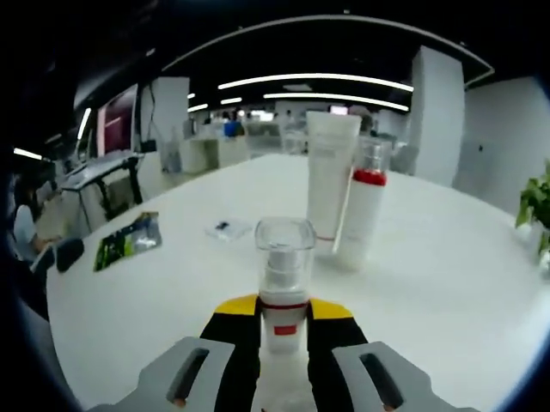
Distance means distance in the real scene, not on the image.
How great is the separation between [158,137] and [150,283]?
4316mm

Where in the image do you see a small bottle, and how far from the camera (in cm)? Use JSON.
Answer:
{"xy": [284, 284], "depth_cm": 8.9}

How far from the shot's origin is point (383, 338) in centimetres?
13.2

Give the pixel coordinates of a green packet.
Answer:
(129, 241)

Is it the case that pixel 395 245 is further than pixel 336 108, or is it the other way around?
pixel 336 108

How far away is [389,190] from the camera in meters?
0.528

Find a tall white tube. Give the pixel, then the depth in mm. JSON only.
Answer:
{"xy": [330, 176], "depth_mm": 191}

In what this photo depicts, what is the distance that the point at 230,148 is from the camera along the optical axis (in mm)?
2473

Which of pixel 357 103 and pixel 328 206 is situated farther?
pixel 357 103

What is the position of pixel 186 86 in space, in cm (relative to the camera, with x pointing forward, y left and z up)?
(305.7, 237.8, 309.6)

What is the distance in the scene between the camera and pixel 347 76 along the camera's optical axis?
130.47 inches

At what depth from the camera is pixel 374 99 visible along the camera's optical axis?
3631mm

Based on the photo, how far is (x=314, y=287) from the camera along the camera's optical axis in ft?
0.654

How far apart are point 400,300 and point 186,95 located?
4907mm

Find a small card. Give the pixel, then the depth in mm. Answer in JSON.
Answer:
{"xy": [227, 227], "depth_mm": 310}

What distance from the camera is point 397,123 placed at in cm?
383.1

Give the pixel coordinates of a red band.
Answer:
(369,178)

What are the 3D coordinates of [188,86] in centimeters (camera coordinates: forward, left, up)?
(309.6, 235.3, 311.7)

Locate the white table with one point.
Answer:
(448, 284)

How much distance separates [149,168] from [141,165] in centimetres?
10.9

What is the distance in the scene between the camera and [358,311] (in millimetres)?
166

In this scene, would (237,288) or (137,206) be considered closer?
(237,288)

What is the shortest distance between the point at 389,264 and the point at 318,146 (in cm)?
19.3
